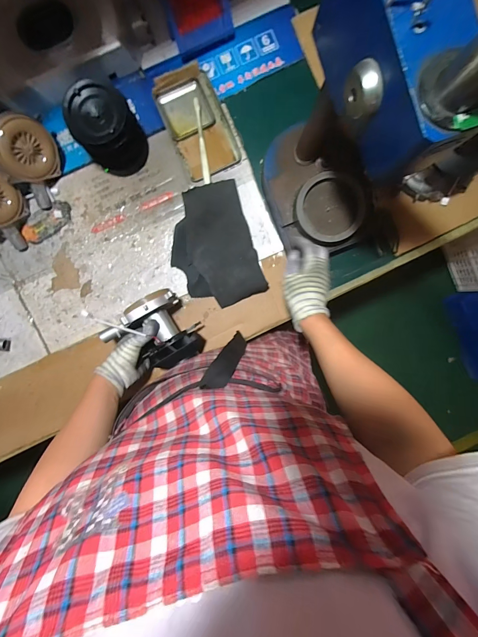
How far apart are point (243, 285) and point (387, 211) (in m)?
0.34

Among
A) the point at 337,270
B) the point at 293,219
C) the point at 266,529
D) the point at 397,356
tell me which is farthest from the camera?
the point at 397,356

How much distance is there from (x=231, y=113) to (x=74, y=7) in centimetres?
30.9

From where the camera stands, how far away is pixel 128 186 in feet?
1.98

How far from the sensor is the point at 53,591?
14.7 centimetres

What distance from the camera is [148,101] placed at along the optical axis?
605mm

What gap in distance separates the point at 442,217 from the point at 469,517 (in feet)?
2.01

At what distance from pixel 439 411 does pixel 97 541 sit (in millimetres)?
1729

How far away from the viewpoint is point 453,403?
1452 mm

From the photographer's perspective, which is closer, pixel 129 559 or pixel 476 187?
pixel 129 559

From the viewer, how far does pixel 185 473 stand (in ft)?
0.63

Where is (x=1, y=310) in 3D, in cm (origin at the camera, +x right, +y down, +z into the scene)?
(-50.0, -1.6, 61.4)

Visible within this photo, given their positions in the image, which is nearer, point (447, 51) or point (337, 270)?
point (447, 51)

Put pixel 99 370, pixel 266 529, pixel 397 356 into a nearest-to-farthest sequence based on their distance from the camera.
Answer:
pixel 266 529
pixel 99 370
pixel 397 356

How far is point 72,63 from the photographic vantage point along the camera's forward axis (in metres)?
0.55

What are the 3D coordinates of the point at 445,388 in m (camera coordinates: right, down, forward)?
(1.024, 0.345, 1.445)

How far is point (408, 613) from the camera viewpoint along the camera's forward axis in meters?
0.12

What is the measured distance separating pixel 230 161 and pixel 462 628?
0.67 m

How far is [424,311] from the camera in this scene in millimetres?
1375

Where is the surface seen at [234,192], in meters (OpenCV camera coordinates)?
(-0.009, -0.259, 0.599)

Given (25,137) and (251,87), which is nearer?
(25,137)

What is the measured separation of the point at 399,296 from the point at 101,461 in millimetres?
1402

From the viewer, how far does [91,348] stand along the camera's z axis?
0.62 meters
